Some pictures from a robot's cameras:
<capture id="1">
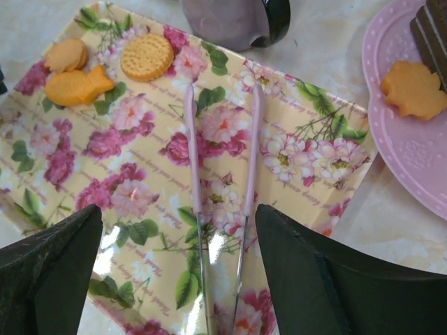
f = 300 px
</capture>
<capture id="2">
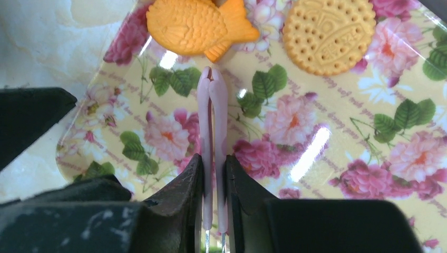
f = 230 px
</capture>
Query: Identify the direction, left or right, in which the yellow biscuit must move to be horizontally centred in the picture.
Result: left
